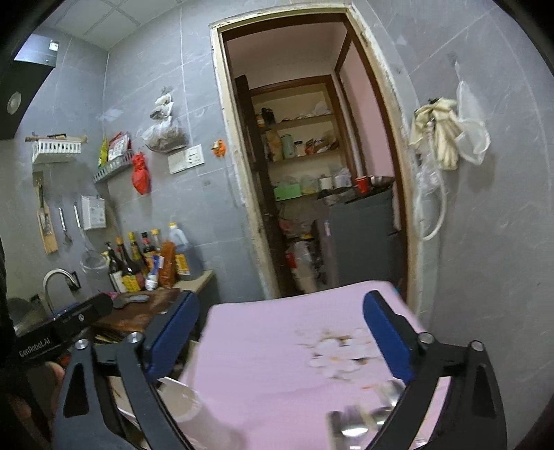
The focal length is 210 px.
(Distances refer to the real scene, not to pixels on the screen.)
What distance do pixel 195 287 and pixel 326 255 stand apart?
1.036m

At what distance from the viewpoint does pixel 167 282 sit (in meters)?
0.784

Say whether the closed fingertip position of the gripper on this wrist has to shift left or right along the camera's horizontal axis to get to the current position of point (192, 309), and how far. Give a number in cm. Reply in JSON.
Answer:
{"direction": "left", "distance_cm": 4.8}

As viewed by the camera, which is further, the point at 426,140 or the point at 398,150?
the point at 398,150

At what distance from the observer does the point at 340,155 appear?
80.37 inches

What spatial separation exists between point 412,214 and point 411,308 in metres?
0.534

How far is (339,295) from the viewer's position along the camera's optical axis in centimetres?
51.5

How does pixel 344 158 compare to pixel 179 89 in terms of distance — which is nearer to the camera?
pixel 179 89

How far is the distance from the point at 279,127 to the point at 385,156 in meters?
1.172

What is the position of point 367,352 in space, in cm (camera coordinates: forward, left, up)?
(31.7, -16.1, -21.5)

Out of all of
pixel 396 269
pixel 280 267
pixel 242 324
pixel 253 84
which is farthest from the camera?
pixel 253 84

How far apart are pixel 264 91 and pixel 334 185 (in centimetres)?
120.3

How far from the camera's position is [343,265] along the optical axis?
1.253m

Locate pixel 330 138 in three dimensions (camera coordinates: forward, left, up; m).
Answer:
(1.979, -0.531, 0.976)

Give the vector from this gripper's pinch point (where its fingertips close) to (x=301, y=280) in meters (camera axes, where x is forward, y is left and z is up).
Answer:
(1.730, -0.203, -0.376)

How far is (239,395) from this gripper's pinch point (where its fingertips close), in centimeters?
28.9

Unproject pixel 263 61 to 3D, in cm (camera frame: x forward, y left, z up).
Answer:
(164.3, 15.5, 176.6)

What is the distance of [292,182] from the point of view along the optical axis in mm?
2067

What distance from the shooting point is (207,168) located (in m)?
0.825

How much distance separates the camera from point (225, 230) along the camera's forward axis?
88.4 cm

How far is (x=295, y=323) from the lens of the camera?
45.9cm

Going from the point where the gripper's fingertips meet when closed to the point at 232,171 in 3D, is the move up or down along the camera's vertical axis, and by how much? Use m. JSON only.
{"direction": "up", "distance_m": 0.288}

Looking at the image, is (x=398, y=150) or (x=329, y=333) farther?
(x=398, y=150)

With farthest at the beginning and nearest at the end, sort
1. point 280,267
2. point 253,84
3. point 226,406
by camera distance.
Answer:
point 253,84 > point 280,267 > point 226,406

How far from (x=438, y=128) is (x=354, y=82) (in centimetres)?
116.1

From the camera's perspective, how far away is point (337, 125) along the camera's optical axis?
1.833 m

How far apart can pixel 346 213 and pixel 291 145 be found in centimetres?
114.6
